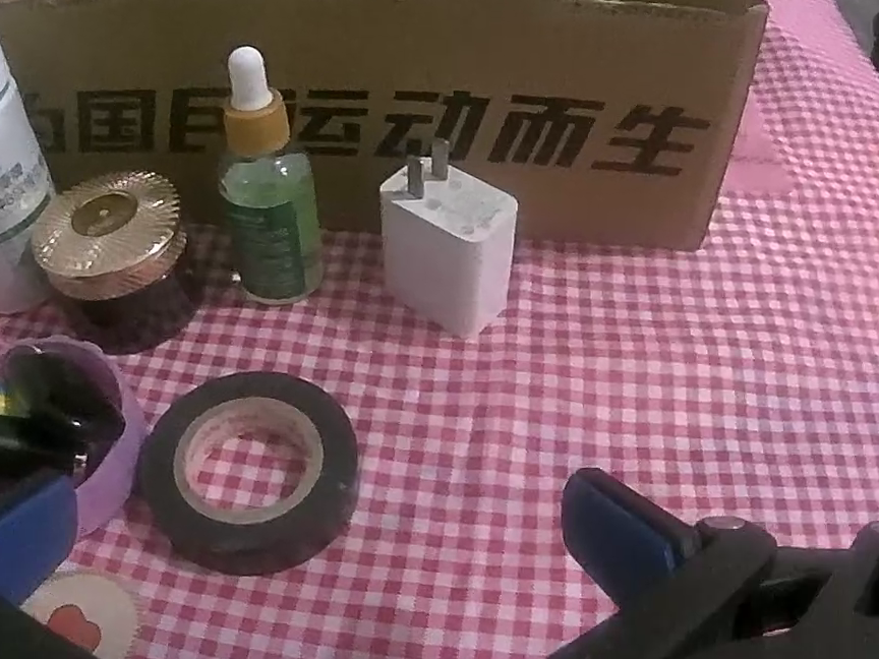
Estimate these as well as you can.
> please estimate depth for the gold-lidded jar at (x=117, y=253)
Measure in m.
0.250 m
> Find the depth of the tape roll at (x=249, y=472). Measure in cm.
23.7 cm
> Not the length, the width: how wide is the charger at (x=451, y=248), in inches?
2.2 in
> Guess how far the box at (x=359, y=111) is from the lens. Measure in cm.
26.5 cm
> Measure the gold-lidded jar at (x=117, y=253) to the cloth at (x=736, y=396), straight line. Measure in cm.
22.0 cm
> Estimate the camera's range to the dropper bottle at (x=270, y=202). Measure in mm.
251 mm
